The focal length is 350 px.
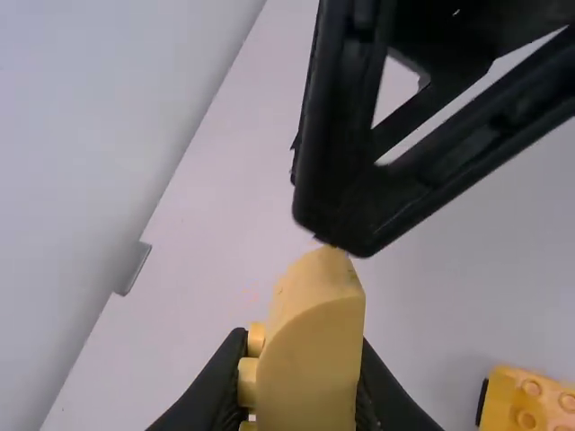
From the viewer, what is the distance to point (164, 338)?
0.35 meters

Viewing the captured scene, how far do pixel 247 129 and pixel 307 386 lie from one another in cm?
39.8

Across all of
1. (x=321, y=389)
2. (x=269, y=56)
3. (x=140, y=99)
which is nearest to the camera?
(x=321, y=389)

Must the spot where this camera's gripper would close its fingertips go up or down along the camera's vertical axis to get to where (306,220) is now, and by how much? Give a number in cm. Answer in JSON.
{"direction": "up", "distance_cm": 3.4}

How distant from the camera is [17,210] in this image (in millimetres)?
354

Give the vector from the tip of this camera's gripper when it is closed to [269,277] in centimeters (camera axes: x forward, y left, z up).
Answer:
(22.6, 2.4, -1.9)

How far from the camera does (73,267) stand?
40.4 centimetres

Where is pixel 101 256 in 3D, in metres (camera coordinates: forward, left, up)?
(0.430, 0.239, -0.046)

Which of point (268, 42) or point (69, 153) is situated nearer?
point (69, 153)

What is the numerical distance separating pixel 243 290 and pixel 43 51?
317 millimetres

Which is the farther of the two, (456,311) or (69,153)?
(69,153)

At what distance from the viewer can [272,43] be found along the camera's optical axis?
494 mm

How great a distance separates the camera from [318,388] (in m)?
0.07

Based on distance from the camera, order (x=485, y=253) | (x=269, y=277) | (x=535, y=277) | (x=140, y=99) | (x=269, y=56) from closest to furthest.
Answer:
(x=535, y=277), (x=485, y=253), (x=269, y=277), (x=140, y=99), (x=269, y=56)

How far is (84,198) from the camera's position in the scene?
0.40 m

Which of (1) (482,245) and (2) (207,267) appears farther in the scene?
(2) (207,267)

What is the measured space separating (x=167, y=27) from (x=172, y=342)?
0.40 meters

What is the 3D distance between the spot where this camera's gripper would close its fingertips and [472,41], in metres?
0.12

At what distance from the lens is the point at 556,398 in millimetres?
167

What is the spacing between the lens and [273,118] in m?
0.42

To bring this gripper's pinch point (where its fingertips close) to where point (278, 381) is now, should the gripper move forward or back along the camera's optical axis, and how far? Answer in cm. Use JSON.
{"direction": "back", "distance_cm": 2.7}

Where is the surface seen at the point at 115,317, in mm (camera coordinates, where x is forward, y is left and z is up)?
(396, 205, -112)

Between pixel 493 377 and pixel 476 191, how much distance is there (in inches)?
5.37

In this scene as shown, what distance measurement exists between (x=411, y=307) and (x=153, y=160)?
1.236 ft

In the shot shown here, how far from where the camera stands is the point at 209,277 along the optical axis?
35.5cm

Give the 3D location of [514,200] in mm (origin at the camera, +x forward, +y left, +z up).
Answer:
(251, -158, 13)

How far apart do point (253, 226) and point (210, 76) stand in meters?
0.29
